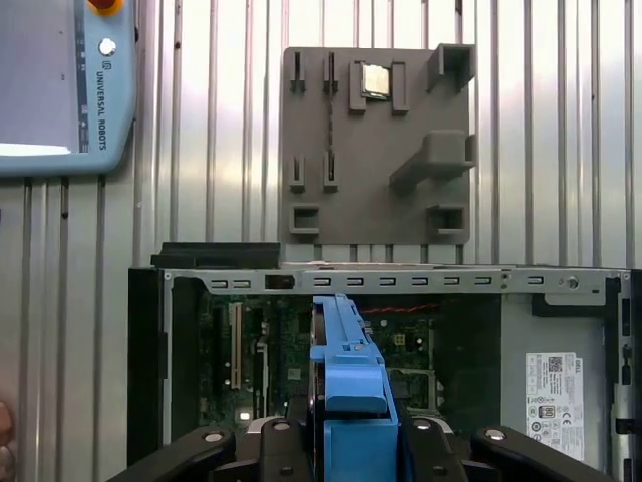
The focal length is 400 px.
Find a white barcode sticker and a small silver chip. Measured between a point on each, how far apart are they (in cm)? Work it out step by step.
White barcode sticker: at (554, 374), depth ≈ 28.5 cm
Small silver chip: at (375, 85), depth ≈ 43.0 cm
Gap in the image plane ≈ 28.7 cm
Depth gap = 43.0 - 28.5 = 14.5 cm
Straight-line distance = sqrt(gap in the image plane^2 + depth gap^2) = sqrt(28.7^2 + 14.5^2) = 32.2 cm
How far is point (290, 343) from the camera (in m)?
0.420
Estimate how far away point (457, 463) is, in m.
0.093
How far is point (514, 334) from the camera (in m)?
0.285
